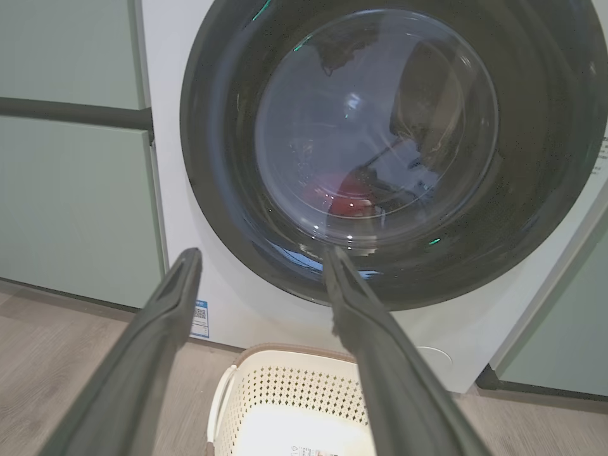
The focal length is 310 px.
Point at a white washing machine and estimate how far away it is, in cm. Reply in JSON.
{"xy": [380, 130], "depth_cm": 41.4}
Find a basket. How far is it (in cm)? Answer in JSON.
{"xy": [287, 407], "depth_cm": 58.0}
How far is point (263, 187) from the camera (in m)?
0.475
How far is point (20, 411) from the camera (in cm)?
58.5
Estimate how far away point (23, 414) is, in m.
0.581
